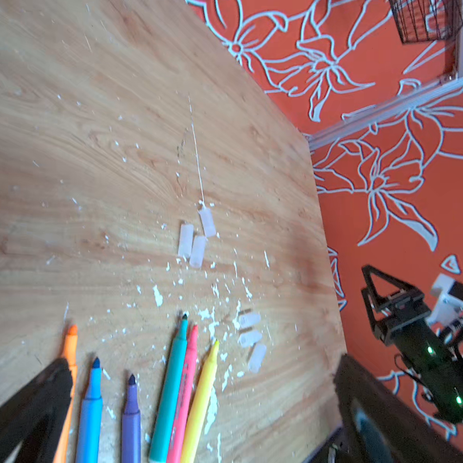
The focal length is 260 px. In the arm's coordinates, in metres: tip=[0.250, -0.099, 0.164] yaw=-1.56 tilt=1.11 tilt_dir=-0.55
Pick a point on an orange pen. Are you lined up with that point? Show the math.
Orange pen: at (71, 338)
Where the gripper would land, going straight down: (45, 357)
Offset right in the picture ≈ 0.012 m
Offset up in the picture ≈ 0.012 m
Picture right, in the arm's axes = (cos(yaw), sin(yaw)) = (cos(-1.56), sin(-1.56)) = (0.011, -1.000)
Picture up, in the arm's axes = (-sin(yaw), cos(yaw)) = (1.000, 0.011)
Move = offset right × picture right + offset up × picture up = 0.012 × (0.011, -1.000) + 0.012 × (1.000, 0.011) = (0.012, -0.012) m
Goal = tip + move = (0.250, -0.099) + (0.012, -0.012) = (0.262, -0.111) m
Distance to move = √(0.012² + (-0.012)²) = 0.017 m
Lined up (within 0.02 m)? 0.017 < 0.02, so yes
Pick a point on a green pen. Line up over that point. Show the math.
Green pen: at (166, 410)
Where the gripper would land, going straight down: (45, 357)
Offset right in the picture ≈ 0.110 m
Offset up in the picture ≈ -0.047 m
Picture right, in the arm's axes = (cos(yaw), sin(yaw)) = (cos(-1.56), sin(-1.56)) = (0.011, -1.000)
Picture up, in the arm's axes = (-sin(yaw), cos(yaw)) = (1.000, 0.011)
Move = offset right × picture right + offset up × picture up = 0.110 × (0.011, -1.000) + (-0.047) × (1.000, 0.011) = (-0.046, -0.111) m
Goal = tip + move = (0.250, -0.099) + (-0.046, -0.111) = (0.204, -0.210) m
Distance to move = √((-0.046)² + (-0.111)²) = 0.120 m
Lined up already (within 0.02 m)? 0.120 ≥ 0.02, so no
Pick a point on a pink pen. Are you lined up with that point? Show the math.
Pink pen: at (191, 352)
Where the gripper would land, going straight down: (45, 357)
Offset right in the picture ≈ 0.142 m
Offset up in the picture ≈ -0.003 m
Picture right, in the arm's axes = (cos(yaw), sin(yaw)) = (cos(-1.56), sin(-1.56)) = (0.011, -1.000)
Picture up, in the arm's axes = (-sin(yaw), cos(yaw)) = (1.000, 0.011)
Move = offset right × picture right + offset up × picture up = 0.142 × (0.011, -1.000) + (-0.003) × (1.000, 0.011) = (-0.001, -0.142) m
Goal = tip + move = (0.250, -0.099) + (-0.001, -0.142) = (0.249, -0.241) m
Distance to move = √((-0.001)² + (-0.142)²) = 0.142 m
Lined up (within 0.02 m)? 0.142 ≥ 0.02, so no
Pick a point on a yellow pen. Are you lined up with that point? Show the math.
Yellow pen: at (207, 377)
Where the gripper would land, going straight down: (45, 357)
Offset right in the picture ≈ 0.170 m
Offset up in the picture ≈ -0.026 m
Picture right, in the arm's axes = (cos(yaw), sin(yaw)) = (cos(-1.56), sin(-1.56)) = (0.011, -1.000)
Picture up, in the arm's axes = (-sin(yaw), cos(yaw)) = (1.000, 0.011)
Move = offset right × picture right + offset up × picture up = 0.170 × (0.011, -1.000) + (-0.026) × (1.000, 0.011) = (-0.024, -0.170) m
Goal = tip + move = (0.250, -0.099) + (-0.024, -0.170) = (0.226, -0.269) m
Distance to move = √((-0.024)² + (-0.170)²) = 0.172 m
Lined up (within 0.02 m)? 0.172 ≥ 0.02, so no
